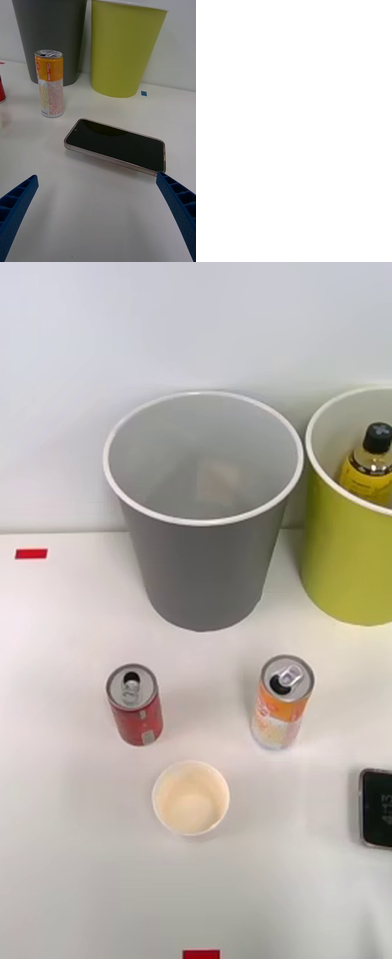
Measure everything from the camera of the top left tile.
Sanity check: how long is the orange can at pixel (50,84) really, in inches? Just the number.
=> 5.5
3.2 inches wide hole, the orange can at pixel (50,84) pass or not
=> Yes
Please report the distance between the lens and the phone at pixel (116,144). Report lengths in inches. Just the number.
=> 10.5
